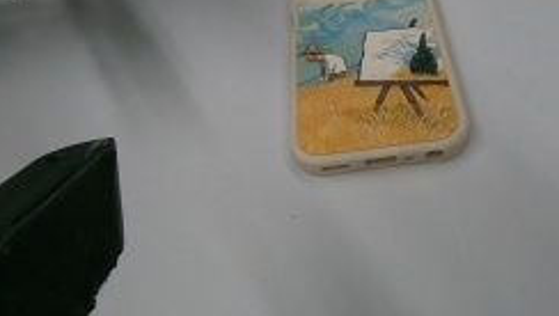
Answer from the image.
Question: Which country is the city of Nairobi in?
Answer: Kenya

Question: Which one is less deep in the scene, the case near x=374, y=60 or the point at x=532, y=305?
Answer: The point at x=532, y=305

Question: Which sits in front relative to the camera, the point at x=172, y=97 or the point at x=356, y=92?
Answer: The point at x=356, y=92

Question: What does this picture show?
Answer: It shows an illustrated phone case on a pale, smooth surface, with a dark pointed shape at the left edge.

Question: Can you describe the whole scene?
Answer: A cream-edged phone case with a painted design lies on a plain, pale surface. Its picture shows a person in a hat bending over in a golden field, next to a canvas on an easel. A dark, angular object, probably part of the gripper, comes in from the lower left.

Question: For this image, determine the depth of the point at x=3, y=207.
Answer: 7.0 centimeters

